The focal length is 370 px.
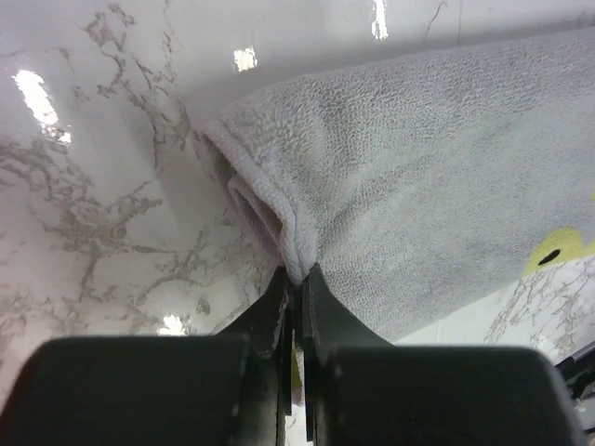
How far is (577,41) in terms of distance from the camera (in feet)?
0.50

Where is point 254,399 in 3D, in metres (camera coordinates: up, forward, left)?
(-0.022, 0.045, 0.006)

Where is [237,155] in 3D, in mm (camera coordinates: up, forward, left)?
(21, 110, 20)

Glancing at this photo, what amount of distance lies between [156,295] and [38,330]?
0.134 ft

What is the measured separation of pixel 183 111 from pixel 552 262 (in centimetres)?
22.5

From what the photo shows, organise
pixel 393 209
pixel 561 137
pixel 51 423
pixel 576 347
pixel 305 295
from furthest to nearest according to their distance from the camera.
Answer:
pixel 576 347, pixel 561 137, pixel 393 209, pixel 305 295, pixel 51 423

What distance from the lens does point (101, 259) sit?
0.413 feet

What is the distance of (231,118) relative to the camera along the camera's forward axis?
112 millimetres

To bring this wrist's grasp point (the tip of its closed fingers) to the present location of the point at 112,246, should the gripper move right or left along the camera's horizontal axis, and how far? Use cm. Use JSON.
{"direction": "left", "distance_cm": 6.4}

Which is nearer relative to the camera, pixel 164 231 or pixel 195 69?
pixel 195 69

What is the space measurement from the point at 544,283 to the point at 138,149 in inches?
11.83

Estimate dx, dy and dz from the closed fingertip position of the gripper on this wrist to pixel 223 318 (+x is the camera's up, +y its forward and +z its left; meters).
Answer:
(-0.023, 0.013, 0.034)

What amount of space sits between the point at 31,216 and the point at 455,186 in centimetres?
16.0

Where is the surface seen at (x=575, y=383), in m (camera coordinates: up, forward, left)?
(-0.191, 0.432, -0.326)

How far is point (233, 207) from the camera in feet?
0.45

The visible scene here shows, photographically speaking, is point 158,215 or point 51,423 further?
point 158,215

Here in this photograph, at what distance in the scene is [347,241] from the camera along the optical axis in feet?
0.49

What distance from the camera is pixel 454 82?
0.429ft

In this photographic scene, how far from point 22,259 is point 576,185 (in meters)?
0.26

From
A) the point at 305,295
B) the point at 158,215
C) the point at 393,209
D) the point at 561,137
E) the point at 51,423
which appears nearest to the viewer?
the point at 51,423

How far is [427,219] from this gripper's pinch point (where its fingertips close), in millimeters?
63

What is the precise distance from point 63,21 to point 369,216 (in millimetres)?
115

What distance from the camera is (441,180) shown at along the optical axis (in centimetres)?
15.6

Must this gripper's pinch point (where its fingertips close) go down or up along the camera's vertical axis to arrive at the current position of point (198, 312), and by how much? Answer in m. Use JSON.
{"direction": "down", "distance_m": 0.019}

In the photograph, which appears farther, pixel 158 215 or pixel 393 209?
pixel 393 209

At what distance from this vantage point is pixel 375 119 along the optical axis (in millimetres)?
124

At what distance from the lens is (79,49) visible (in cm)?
9.5
